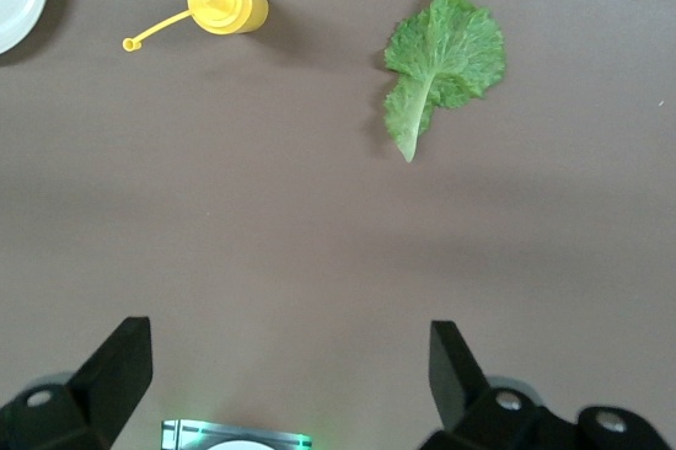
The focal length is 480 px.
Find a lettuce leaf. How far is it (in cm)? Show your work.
Position in the image: (444, 52)
Opposite edges: (386, 109), (489, 16)
Apparent size = √((489 - 386)² + (109 - 16)²) = 139 px
Physical size ≈ 14.1 cm
Depth = focal length × physical size / apparent size = 480 × 14.1 / 139 = 48.7 cm
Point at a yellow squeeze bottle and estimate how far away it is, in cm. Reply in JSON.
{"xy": [226, 5], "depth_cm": 34.2}
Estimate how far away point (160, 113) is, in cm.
51.4
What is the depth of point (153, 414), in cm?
61.9
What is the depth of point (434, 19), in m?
0.466
